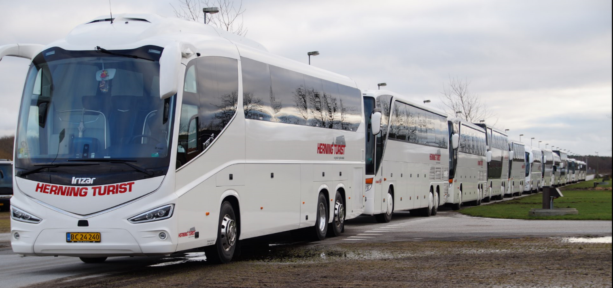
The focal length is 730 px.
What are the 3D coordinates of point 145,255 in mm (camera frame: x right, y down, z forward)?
(-2276, 1572, 10297)

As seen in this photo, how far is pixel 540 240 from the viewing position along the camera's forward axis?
588 inches

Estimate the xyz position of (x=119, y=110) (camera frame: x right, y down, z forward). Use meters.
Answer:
(-2.64, -0.48, 10.33)

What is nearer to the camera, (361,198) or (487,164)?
(361,198)

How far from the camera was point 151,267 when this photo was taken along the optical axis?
1181cm

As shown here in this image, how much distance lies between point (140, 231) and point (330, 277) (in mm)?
2698

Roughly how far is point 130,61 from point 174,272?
321 centimetres

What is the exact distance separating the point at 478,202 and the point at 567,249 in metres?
28.5

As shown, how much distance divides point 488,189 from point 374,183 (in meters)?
24.4

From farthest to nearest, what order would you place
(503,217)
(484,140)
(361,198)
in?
(484,140) → (503,217) → (361,198)

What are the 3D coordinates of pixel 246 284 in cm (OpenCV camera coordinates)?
(-77, 181, 936)

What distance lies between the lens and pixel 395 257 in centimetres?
1238

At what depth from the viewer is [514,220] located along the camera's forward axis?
2369 cm

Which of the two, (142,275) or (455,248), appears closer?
(142,275)

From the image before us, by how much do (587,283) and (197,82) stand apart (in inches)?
244

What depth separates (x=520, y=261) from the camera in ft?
37.0

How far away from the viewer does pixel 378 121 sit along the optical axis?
2122cm

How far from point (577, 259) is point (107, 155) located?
733cm

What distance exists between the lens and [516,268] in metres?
10.5

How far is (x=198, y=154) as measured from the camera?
11.0 metres

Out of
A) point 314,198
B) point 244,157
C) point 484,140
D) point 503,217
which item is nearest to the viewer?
point 244,157

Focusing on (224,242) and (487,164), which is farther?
(487,164)

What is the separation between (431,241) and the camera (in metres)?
15.4
